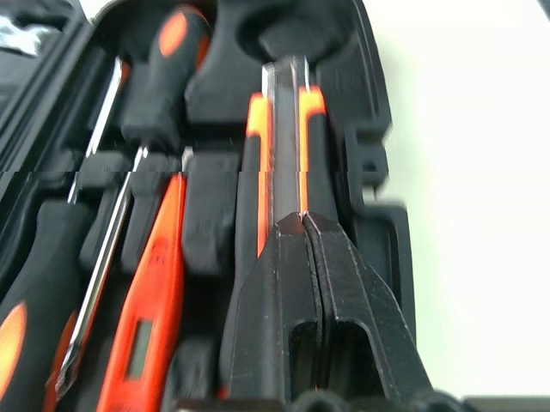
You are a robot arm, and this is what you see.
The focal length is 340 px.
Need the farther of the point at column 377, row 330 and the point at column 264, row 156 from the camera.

Probably the point at column 264, row 156.

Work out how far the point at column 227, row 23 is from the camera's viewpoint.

Somewhere near 17.0 cm.

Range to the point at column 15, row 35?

That's 18.3 cm.

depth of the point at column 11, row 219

Around 12.1 cm.

